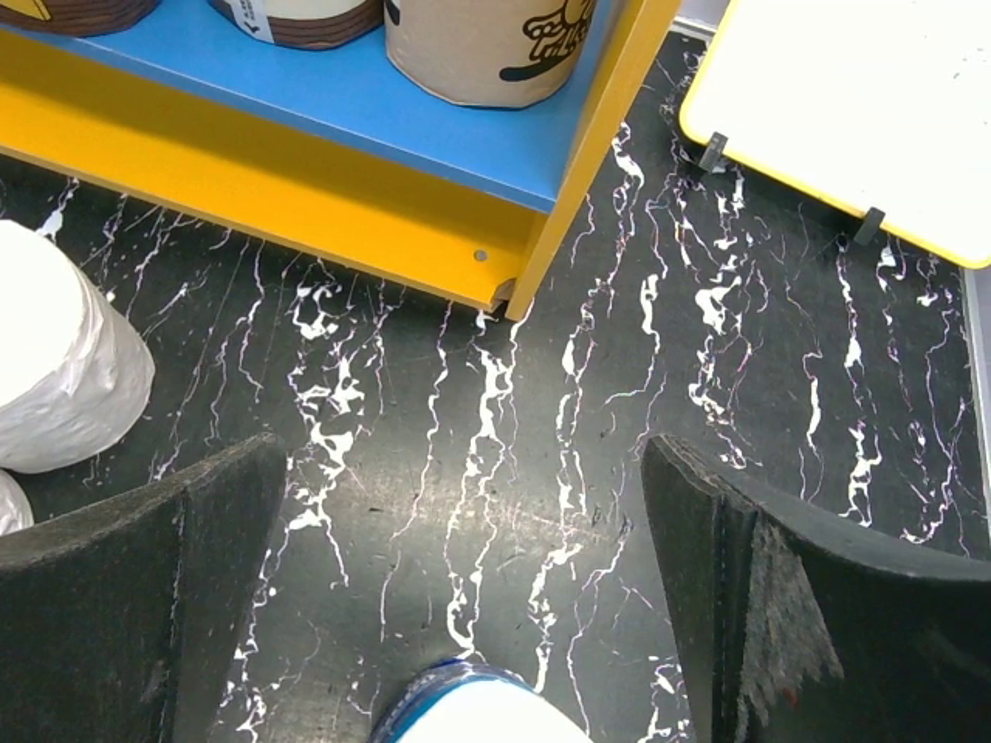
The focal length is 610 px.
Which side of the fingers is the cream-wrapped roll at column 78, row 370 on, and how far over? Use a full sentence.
Compared with the fingertips, the cream-wrapped roll at column 78, row 370 sits off to the side by 19.8cm left.
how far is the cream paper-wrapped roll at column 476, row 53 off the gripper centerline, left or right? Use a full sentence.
The sideways correction needed to align the end effector with the cream paper-wrapped roll at column 476, row 53 is 0.2cm right.
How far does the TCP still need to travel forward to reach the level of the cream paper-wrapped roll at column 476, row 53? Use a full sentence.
Depth-wise, along the approach, the cream paper-wrapped roll at column 476, row 53 lies in front of the fingers by 21.8cm.
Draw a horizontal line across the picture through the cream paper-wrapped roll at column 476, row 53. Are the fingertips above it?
No.
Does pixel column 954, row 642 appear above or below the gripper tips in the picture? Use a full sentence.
In the picture, pixel column 954, row 642 is below the gripper tips.
